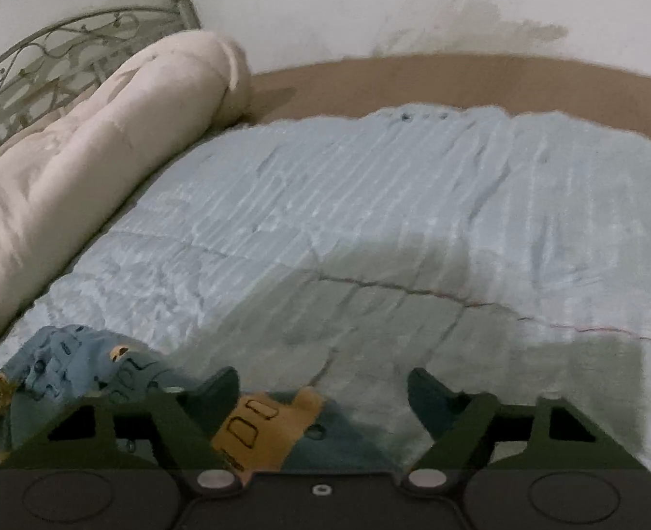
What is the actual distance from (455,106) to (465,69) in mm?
304

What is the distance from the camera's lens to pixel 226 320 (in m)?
0.251

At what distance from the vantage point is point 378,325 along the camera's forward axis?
0.691ft

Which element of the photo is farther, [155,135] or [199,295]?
[155,135]

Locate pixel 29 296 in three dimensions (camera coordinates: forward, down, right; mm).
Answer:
(388, 37, -423)

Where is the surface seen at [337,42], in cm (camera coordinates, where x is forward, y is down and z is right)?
(120.2, -85.7, 4.8)

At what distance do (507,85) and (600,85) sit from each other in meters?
0.249

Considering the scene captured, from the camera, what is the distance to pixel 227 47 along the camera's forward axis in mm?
708

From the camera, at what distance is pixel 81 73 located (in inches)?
42.36

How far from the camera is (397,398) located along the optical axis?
17.1cm

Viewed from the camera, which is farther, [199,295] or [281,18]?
[281,18]

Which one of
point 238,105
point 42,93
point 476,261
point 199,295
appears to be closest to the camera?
point 476,261

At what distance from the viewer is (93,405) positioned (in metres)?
0.073

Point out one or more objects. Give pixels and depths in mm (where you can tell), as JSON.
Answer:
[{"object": "pants", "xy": [265, 431], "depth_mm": 152}, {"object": "pale blue bedspread", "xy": [366, 206], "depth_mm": 307}, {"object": "headboard", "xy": [28, 70]}]

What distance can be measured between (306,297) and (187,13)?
70.40 inches

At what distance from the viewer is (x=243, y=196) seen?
397mm

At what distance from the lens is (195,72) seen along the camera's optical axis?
649mm

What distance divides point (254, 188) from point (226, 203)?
3.7 cm
